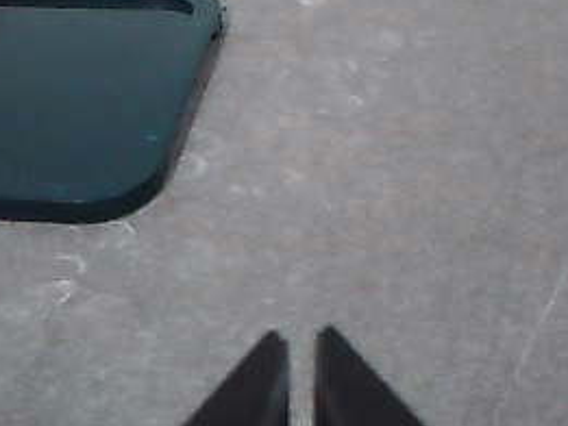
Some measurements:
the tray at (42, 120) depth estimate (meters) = 0.37
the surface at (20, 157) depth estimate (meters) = 0.35
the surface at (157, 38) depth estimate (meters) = 0.42
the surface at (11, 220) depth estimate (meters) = 0.33
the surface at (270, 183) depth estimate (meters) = 0.34
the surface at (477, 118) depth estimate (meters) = 0.37
